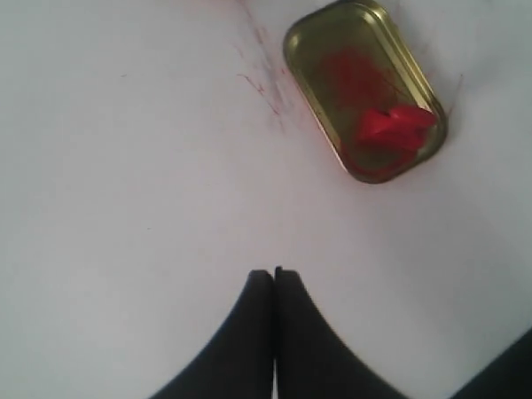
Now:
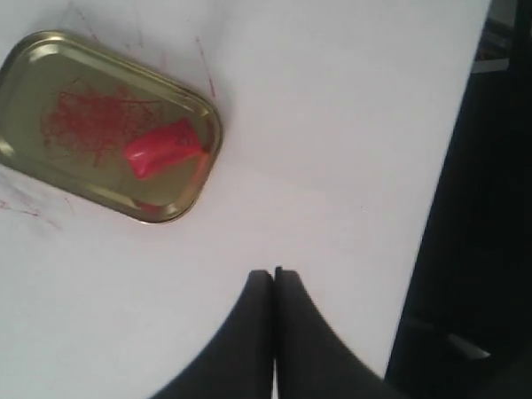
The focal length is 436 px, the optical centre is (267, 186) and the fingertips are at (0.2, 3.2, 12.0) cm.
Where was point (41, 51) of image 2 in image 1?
[359, 13]
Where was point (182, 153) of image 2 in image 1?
[403, 141]
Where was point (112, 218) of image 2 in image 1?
[321, 151]
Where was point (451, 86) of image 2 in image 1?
out of view
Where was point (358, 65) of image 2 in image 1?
out of view
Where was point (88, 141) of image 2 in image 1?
[344, 88]
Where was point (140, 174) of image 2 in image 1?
[364, 135]
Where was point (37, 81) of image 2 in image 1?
[342, 29]
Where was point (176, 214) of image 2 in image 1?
[368, 179]
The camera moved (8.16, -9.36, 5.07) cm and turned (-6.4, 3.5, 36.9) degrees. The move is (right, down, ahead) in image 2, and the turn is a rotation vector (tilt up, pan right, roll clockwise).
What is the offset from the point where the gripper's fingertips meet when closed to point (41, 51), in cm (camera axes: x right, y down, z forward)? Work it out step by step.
Match in image 1: (359, 13)
Lens distortion: small
With the camera's turn undone = (359, 13) rotated by (6.4, -3.5, -36.9) degrees = (194, -56)
Shift in x = 194 - 41 = 153 px
Pixels from centre = 194 - 267 = -73 px
Depth = (focal length × move right - pixels from centre × move ahead) / shift = (436 × 8.16 - (-73) × 5.07) / 153 = (3557.76 - (-370.11)) / 153 = 3927.87 / 153 = 25.7 cm
Right of the camera ≈ -13.1 cm
Down from the camera ≈ -7.8 cm
Offset = (right, down, depth) - fingertips = (-13.1, -7.8, 25.7) - (0.2, 3.2, 12.0) = (-13.3, -11.0, 13.7) cm
Between the fingers? no
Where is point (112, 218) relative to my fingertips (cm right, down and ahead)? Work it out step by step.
Match in image 1: (321, 151)
Lens distortion: small
With the camera's turn undone = (321, 151) rotated by (6.4, -3.5, -36.9) degrees = (249, 87)
Shift in x = 249 - 112 = 137 px
Pixels from centre = 249 - 267 = -18 px
Depth = (focal length × move right - pixels from centre × move ahead) / shift = (436 × 8.16 - (-18) × 5.07) / 137 = (3557.76 - (-91.26)) / 137 = 3649.02 / 137 = 26.6 cm
Right of the camera = (x - centre x) × depth / focal length = (112 - 267) × 26.6 / 436 = -9.5 cm
Down from the camera = (y - centre y) × depth / focal length = (218 - 186) × 26.6 / 436 = 2.0 cm
Offset = (right, down, depth) - fingertips = (-9.5, 2.0, 26.6) - (0.2, 3.2, 12.0) = (-9.7, -1.2, 14.6) cm
Between the fingers? no
